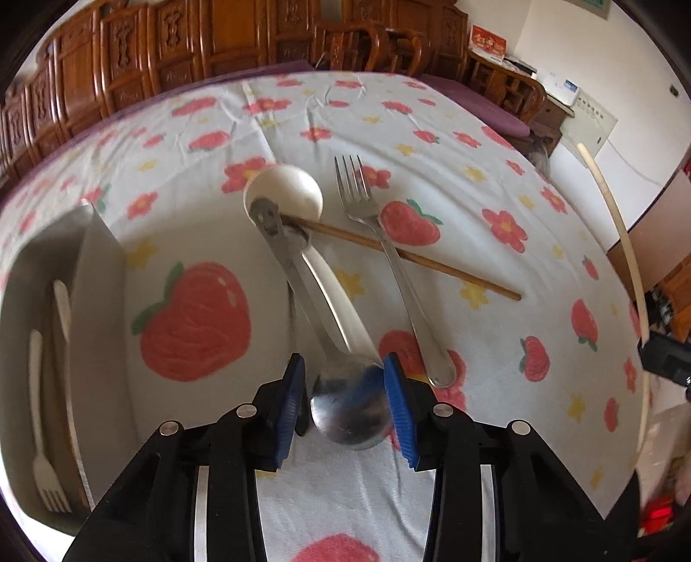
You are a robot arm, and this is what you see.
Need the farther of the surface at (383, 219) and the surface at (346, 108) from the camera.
the surface at (346, 108)
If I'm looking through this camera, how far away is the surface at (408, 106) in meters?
about 0.338 m
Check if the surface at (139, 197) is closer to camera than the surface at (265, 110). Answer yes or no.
yes
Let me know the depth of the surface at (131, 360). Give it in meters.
about 0.121 m
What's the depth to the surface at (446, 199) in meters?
about 0.221 m
